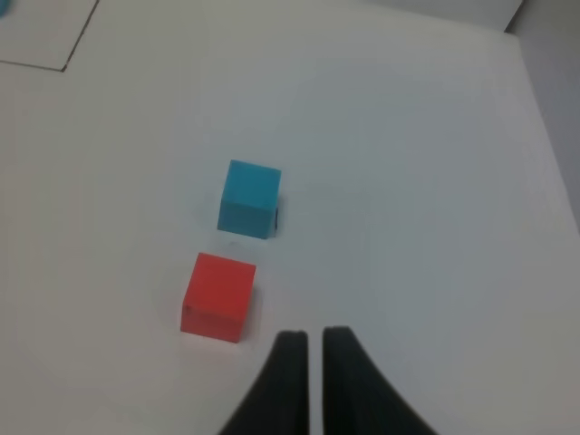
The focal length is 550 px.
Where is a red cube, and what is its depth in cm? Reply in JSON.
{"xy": [218, 295], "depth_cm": 35.5}
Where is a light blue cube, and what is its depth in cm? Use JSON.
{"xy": [251, 198], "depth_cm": 41.0}
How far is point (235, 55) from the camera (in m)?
0.575
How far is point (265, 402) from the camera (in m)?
0.087
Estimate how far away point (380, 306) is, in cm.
42.2
